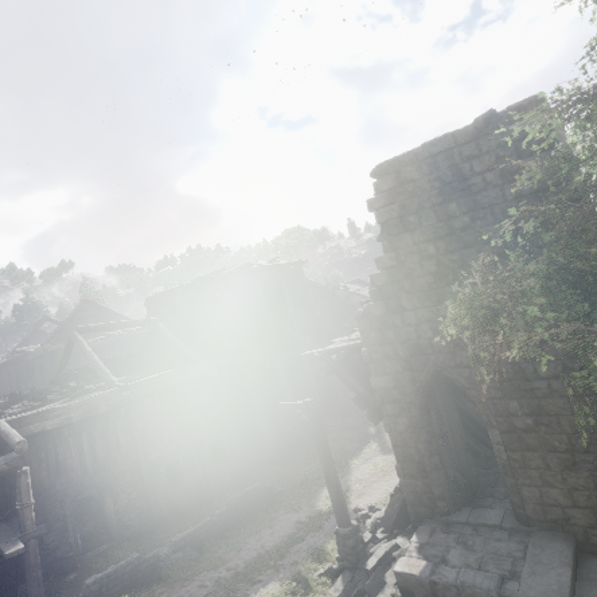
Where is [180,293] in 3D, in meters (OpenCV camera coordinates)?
(-7.65, -0.33, 27.09)

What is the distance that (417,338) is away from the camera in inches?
487

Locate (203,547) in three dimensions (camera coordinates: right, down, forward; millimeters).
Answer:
(-3349, 8471, 15448)

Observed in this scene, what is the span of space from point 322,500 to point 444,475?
6.50 meters

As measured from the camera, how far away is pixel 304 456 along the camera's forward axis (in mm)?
23900

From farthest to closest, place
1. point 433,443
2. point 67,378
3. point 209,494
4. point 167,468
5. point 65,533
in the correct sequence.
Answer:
1. point 67,378
2. point 167,468
3. point 209,494
4. point 65,533
5. point 433,443

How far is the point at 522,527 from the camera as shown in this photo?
11739 mm

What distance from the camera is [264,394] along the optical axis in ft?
89.6

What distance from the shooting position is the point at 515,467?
11632mm

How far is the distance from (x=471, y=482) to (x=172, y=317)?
20.0 m

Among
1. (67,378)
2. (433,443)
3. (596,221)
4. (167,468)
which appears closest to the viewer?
(596,221)

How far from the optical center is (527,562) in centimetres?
1063

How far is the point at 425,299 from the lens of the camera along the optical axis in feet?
39.5

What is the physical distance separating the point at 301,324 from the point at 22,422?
19385 millimetres

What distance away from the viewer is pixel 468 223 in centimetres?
1110

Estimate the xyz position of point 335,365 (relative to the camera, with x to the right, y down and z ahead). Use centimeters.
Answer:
(111, 210, 1452)

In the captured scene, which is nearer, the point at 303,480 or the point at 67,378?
the point at 303,480

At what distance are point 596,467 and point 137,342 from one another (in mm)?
35403

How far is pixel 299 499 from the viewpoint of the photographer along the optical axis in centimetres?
1822

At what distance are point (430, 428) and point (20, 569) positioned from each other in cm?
1425

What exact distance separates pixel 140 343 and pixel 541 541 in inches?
1351

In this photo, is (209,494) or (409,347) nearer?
(409,347)

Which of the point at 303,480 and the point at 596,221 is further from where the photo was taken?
the point at 303,480
